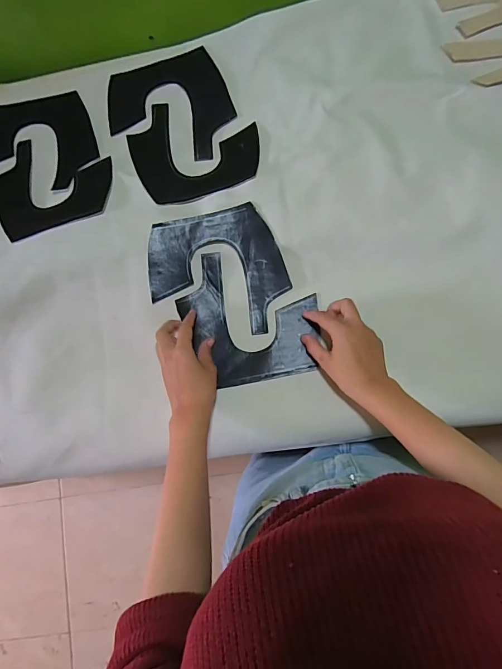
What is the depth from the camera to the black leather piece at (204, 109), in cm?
56.9
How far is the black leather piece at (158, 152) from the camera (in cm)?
55.0
